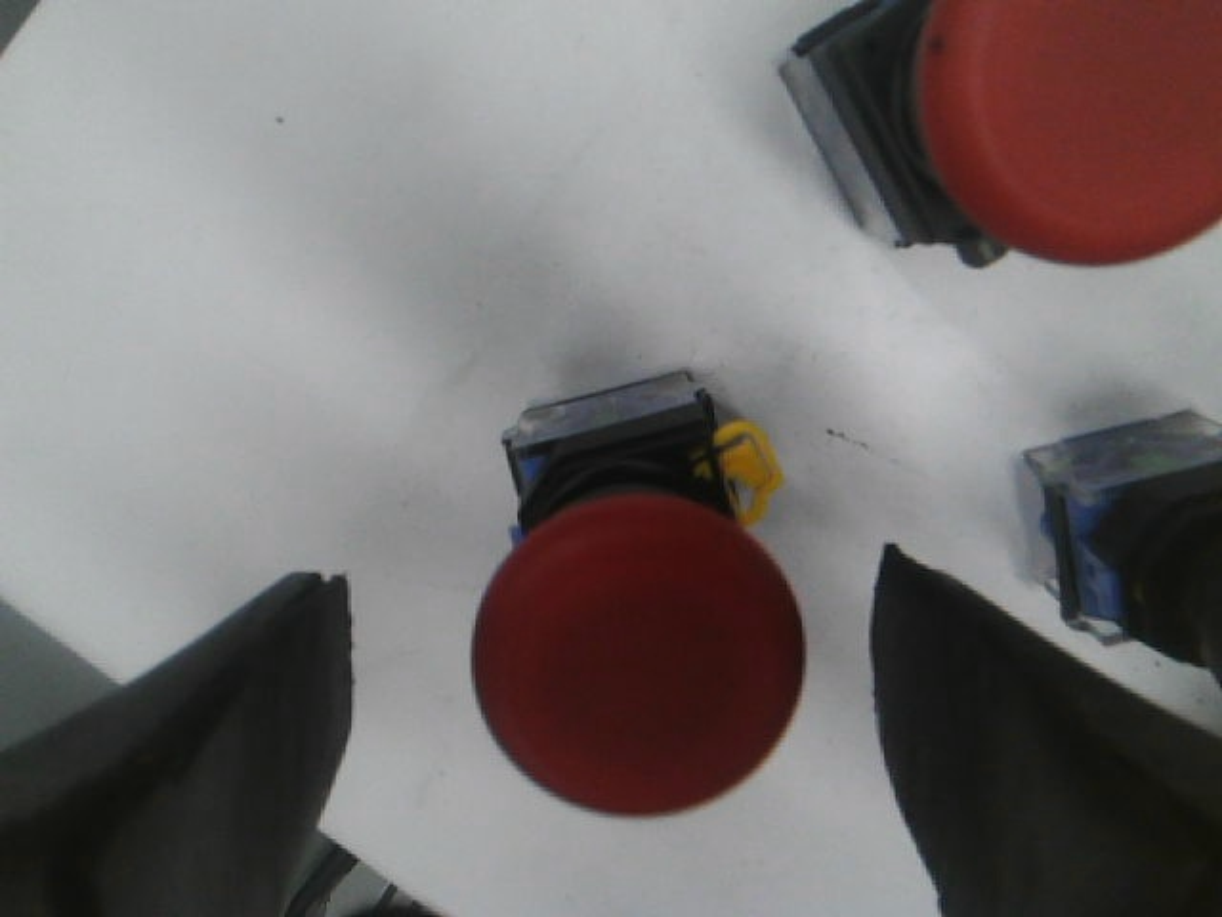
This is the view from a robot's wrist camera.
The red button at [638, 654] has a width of 0.04 m.
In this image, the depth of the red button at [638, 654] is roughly 0.11 m.
